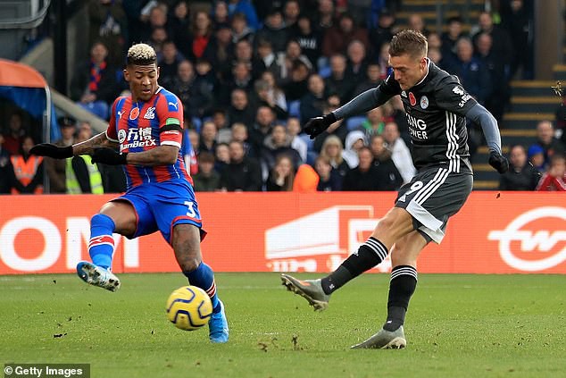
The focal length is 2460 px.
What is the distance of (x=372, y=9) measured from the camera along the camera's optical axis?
44.4m

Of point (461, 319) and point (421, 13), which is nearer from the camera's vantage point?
point (461, 319)

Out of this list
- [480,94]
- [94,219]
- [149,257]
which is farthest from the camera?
[480,94]

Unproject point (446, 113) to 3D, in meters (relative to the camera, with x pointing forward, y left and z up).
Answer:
(16.52, -1.10, 0.51)

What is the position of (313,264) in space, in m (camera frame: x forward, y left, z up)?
(32.69, -0.41, -1.00)

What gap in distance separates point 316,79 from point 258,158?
6.31 ft

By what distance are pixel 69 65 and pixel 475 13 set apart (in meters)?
7.55

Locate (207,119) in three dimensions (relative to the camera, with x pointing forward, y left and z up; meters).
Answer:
(39.78, 1.22, 1.13)

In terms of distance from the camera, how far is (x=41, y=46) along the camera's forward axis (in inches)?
1663

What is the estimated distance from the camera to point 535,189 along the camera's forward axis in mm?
34187

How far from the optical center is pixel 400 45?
16312 mm

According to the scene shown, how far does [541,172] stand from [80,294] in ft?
32.6

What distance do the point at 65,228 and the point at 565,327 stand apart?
527 inches

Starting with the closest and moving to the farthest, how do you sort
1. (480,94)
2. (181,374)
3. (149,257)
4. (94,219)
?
(181,374) → (94,219) → (149,257) → (480,94)

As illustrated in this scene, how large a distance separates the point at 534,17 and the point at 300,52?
16.5ft

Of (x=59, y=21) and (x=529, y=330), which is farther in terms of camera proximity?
(x=59, y=21)

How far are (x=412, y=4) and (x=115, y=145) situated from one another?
29228 mm

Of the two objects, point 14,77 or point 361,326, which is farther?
point 14,77

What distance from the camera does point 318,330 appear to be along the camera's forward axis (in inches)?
758

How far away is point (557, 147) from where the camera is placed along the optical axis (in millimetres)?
35469

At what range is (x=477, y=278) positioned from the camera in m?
31.8

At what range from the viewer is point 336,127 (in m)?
38.8

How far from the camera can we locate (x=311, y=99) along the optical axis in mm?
38937
